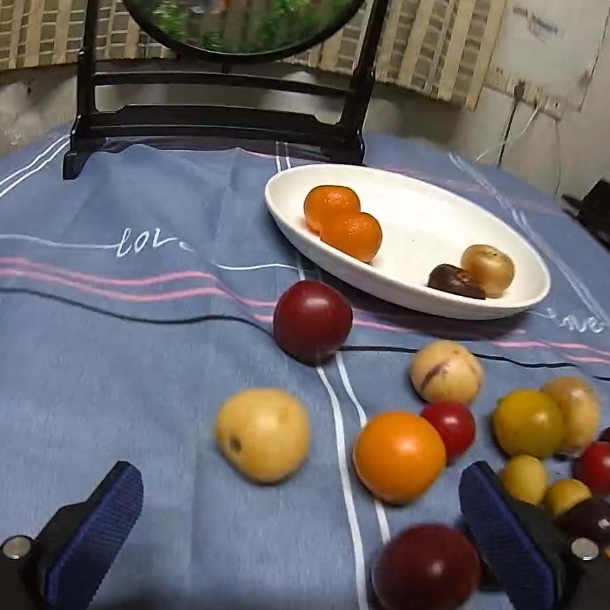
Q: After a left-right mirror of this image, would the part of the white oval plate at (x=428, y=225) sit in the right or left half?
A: Left.
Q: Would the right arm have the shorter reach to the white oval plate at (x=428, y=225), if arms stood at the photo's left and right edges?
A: Yes.
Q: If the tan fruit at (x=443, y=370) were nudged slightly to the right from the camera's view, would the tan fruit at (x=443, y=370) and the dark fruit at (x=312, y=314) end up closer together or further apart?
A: Further apart.
